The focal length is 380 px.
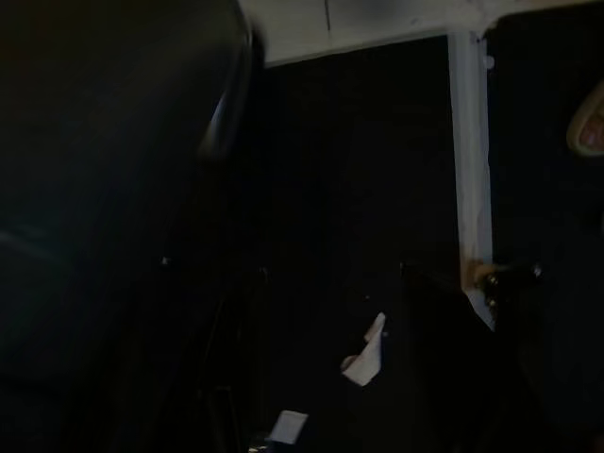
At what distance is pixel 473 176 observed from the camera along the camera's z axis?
47.7 centimetres

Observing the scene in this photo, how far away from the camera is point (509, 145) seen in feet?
1.535

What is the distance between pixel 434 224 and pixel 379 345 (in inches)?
7.56

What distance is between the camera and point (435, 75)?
0.467 metres

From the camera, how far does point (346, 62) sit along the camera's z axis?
47.2cm

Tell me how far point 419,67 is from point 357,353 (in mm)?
394

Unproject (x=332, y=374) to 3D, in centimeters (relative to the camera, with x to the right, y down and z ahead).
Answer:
(4.5, 22.5, 56.5)

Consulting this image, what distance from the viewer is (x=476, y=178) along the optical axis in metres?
0.477

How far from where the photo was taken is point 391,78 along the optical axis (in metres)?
0.472

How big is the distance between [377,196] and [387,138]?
0.075 m

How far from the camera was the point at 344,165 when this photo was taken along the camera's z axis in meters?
0.496

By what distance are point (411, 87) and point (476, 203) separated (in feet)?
0.548

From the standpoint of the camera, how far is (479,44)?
454 mm

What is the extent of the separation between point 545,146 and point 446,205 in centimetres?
13.4

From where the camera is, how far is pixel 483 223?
0.486m

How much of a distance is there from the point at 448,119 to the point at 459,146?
0.036m

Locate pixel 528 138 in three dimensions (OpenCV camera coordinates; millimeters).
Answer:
(277, -103, 465)

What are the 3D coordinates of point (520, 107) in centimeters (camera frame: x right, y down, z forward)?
(26.4, -13.9, 46.0)
